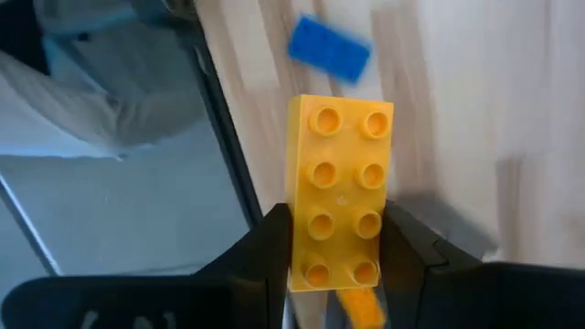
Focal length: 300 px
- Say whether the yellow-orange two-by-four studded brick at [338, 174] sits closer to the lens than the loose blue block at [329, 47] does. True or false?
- true
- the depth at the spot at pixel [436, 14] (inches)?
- 9.5 in
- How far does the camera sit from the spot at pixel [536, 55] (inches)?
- 9.7 in
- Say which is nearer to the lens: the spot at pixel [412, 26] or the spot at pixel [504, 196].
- the spot at pixel [412, 26]
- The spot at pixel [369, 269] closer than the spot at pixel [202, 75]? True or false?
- true
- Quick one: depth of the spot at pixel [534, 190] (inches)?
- 11.3 in
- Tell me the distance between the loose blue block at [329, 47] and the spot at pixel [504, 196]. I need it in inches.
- 8.9 in
